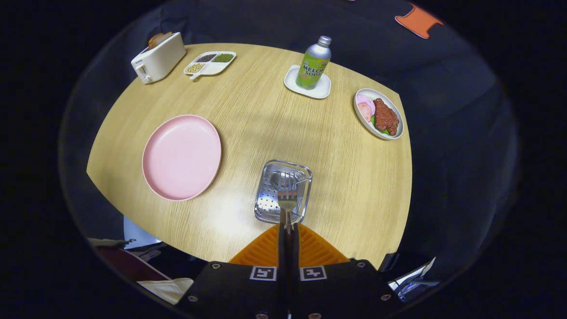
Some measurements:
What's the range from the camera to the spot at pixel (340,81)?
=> About 17.5 inches from the camera.
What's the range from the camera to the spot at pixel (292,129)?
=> About 14.3 inches from the camera.
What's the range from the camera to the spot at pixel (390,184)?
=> About 14.4 inches from the camera.
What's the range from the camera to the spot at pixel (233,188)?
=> About 12.1 inches from the camera.
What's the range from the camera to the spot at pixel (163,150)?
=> About 11.5 inches from the camera.
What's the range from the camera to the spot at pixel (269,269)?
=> About 2.5 inches from the camera.
